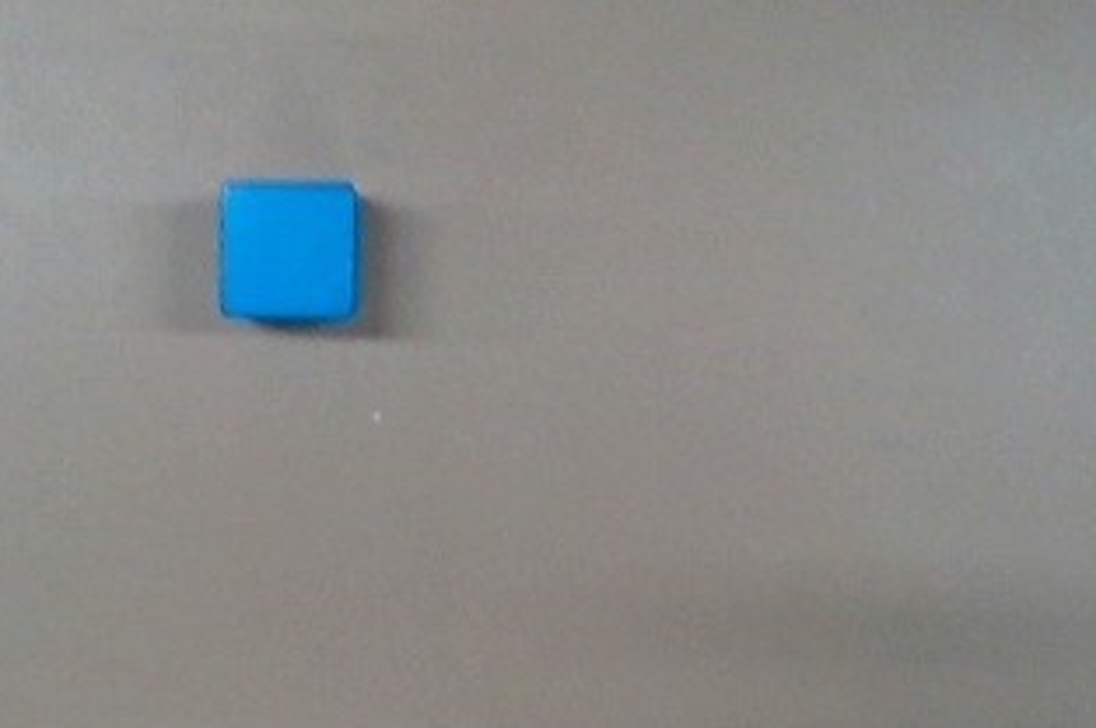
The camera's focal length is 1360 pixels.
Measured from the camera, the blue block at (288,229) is 0.49m away.
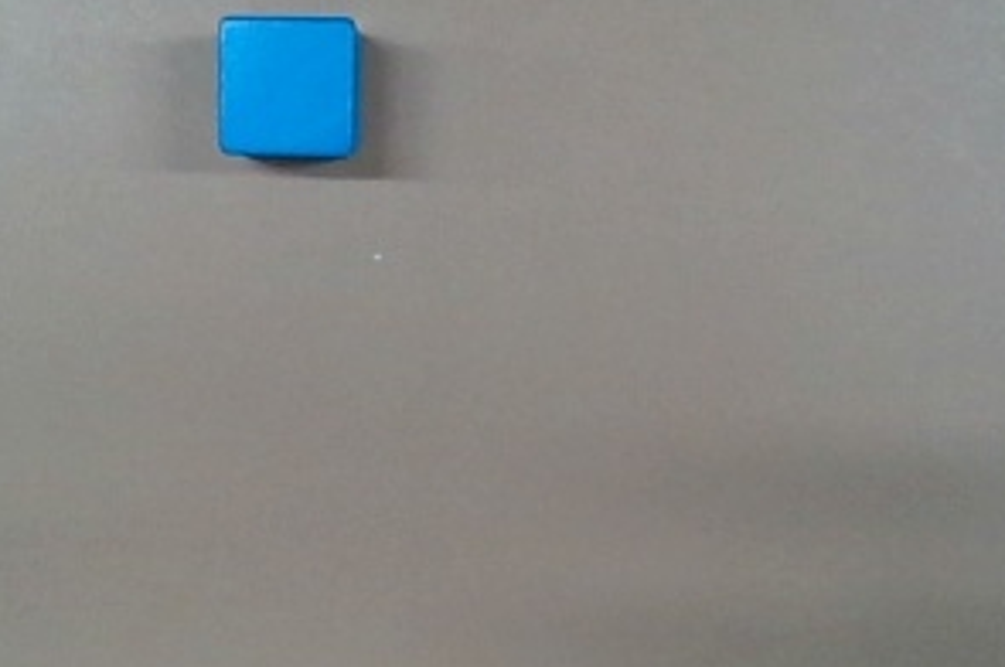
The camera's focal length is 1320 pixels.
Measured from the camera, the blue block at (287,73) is 0.48m away.
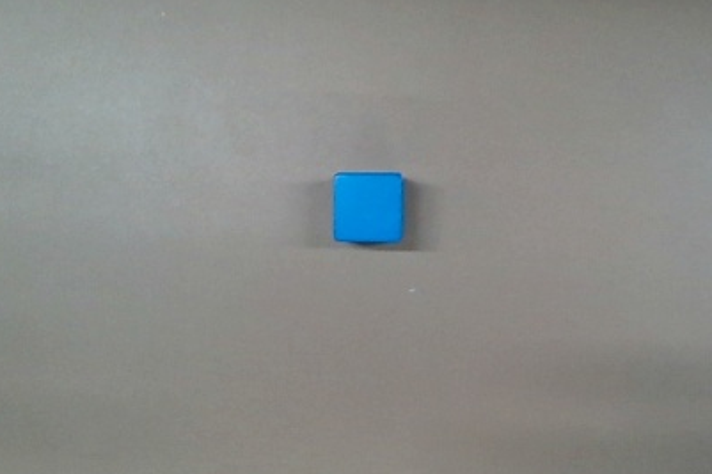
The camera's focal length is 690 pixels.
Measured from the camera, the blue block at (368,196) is 0.49m away.
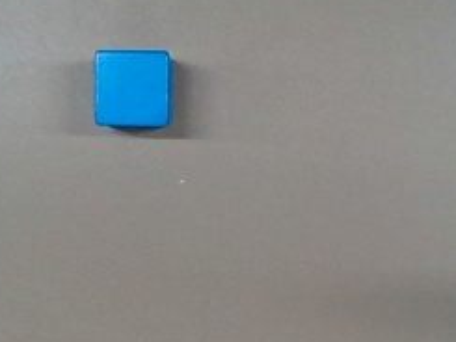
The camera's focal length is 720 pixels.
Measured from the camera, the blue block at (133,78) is 0.48m away.
